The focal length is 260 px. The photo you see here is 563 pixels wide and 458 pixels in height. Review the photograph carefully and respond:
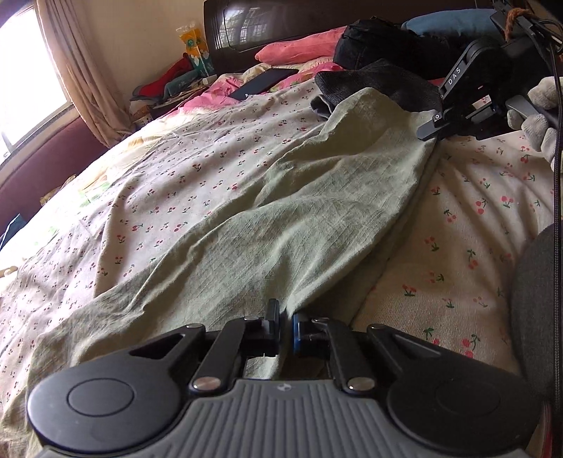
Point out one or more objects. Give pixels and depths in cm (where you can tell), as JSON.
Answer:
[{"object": "dark tablet", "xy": [264, 83], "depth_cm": 77.3}, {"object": "cherry-print bedsheet", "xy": [475, 218], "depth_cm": 19.6}, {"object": "black cable", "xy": [556, 141]}, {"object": "black bag", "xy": [380, 42], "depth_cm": 38.9}]

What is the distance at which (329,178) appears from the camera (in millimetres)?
222

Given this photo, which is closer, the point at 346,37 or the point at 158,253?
the point at 158,253

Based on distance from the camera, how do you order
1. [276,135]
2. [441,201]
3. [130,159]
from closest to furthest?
1. [441,201]
2. [276,135]
3. [130,159]

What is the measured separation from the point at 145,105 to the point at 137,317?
2.022 m

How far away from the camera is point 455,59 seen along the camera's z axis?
0.384 meters

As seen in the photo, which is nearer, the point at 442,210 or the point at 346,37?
the point at 442,210

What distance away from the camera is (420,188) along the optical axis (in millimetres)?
211

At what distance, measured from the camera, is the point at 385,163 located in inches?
8.82

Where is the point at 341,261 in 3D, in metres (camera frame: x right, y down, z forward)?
(0.034, 0.010, 0.154)

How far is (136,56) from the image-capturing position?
1518 millimetres

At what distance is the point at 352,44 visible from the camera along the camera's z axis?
414 mm

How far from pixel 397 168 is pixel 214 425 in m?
0.235

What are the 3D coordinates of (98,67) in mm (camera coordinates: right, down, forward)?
(-1468, -1400, 1320)

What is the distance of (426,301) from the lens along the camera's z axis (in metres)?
0.148

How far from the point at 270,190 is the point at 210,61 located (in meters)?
1.699

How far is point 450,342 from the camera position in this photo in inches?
4.97

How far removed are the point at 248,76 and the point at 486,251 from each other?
100.3 centimetres
